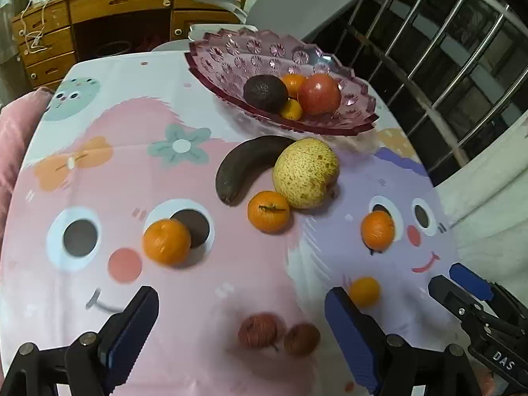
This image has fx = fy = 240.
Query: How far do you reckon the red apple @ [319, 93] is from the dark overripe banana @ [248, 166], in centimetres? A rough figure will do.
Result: 15 cm
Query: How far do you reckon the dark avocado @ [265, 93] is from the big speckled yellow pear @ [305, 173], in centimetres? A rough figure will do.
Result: 13 cm
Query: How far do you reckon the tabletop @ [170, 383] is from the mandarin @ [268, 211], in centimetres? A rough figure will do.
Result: 18 cm
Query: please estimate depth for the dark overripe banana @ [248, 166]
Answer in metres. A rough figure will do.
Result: 0.24 m
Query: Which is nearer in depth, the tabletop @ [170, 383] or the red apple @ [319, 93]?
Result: The tabletop
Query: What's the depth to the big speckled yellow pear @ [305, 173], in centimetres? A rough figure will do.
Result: 21 cm
